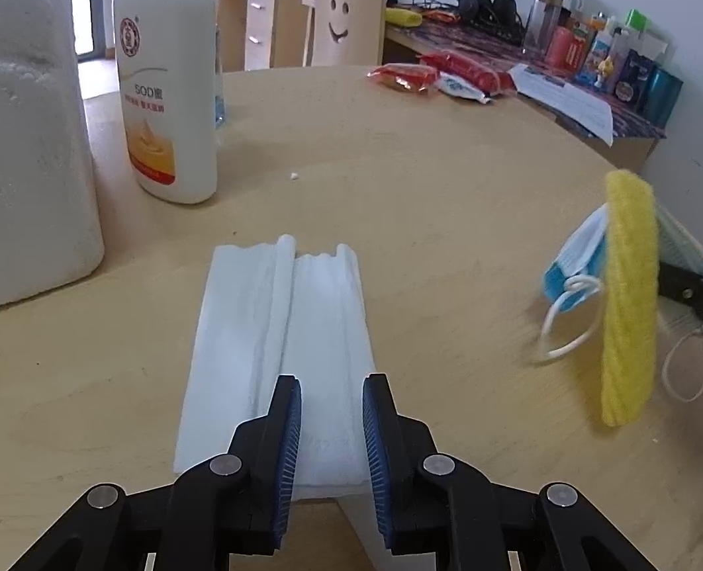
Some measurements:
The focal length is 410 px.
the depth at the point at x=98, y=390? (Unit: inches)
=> 5.5 in
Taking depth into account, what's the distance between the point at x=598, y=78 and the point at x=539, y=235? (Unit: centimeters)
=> 83.7 cm
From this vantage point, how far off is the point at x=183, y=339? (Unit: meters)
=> 0.165 m
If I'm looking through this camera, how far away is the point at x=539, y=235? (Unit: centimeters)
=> 26.7 cm
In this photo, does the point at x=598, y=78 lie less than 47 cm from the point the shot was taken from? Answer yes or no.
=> No
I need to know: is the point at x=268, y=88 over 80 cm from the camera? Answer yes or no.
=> No
